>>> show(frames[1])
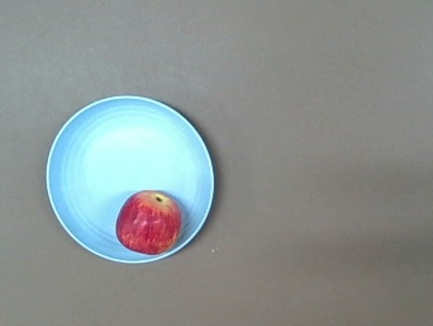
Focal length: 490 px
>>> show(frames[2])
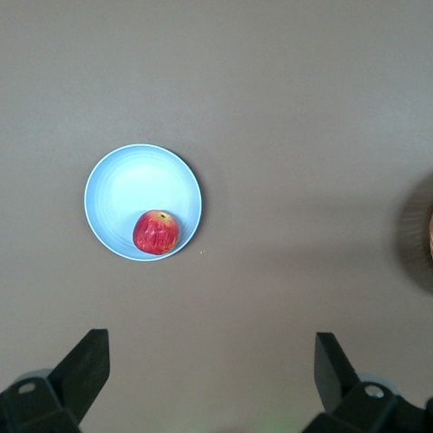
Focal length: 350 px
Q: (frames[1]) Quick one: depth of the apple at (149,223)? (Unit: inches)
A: 22
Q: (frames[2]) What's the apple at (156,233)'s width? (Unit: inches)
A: 3
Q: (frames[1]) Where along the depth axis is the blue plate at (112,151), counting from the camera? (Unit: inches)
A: 23
